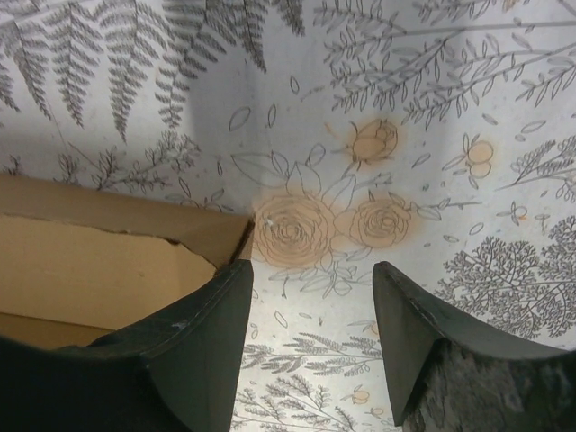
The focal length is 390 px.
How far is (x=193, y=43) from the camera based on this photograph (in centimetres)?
14.7

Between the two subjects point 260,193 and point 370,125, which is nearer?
point 370,125

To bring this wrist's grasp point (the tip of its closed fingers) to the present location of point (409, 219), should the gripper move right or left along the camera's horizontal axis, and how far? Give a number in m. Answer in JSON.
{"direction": "right", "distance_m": 0.047}

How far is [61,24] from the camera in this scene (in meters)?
0.149

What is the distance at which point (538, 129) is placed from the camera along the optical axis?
150mm

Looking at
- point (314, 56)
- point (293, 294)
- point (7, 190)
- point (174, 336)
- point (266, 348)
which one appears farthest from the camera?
point (266, 348)

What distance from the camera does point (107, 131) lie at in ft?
0.552

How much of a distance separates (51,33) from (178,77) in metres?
0.048

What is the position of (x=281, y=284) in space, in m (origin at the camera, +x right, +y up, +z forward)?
(-0.003, -0.036, 0.202)

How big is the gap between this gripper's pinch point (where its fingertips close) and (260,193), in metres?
0.046

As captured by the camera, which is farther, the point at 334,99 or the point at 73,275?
the point at 73,275

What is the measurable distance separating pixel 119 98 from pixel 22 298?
0.135 meters

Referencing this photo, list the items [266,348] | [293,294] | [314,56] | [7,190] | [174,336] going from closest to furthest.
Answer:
[174,336] < [314,56] < [7,190] < [293,294] < [266,348]

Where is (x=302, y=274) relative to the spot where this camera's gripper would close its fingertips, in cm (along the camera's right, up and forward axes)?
(-0.2, -1.0, 4.9)

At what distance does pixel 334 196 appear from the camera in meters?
0.174

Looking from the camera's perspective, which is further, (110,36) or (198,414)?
(110,36)

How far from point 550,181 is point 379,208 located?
0.244ft

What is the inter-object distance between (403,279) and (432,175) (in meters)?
0.066

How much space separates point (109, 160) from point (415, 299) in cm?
14.2

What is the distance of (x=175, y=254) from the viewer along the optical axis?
0.196m

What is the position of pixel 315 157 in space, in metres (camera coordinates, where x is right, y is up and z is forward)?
(0.012, 0.025, 0.166)

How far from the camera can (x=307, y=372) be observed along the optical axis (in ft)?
0.772

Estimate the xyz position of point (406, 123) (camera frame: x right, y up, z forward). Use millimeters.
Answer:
(48, 37, 155)

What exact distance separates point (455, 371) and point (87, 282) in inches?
7.90

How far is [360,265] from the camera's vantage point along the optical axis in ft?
0.628

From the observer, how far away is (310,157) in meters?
0.166

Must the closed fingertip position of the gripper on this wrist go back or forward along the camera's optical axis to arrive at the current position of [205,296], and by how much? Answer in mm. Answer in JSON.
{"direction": "back", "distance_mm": 44}
